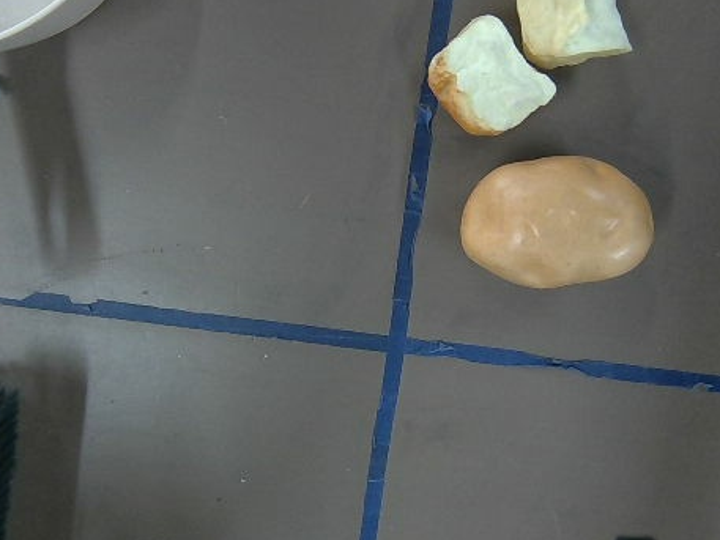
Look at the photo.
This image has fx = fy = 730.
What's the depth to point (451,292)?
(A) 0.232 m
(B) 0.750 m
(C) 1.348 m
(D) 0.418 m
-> D
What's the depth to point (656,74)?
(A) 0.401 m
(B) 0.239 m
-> A
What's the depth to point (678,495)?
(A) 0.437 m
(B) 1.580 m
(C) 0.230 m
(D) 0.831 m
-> A
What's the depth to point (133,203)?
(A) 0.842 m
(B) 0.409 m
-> B
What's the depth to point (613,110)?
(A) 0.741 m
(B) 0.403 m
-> B
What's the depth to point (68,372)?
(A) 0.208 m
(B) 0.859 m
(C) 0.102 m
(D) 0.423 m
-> D
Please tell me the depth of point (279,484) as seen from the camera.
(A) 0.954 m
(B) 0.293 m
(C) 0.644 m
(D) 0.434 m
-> D
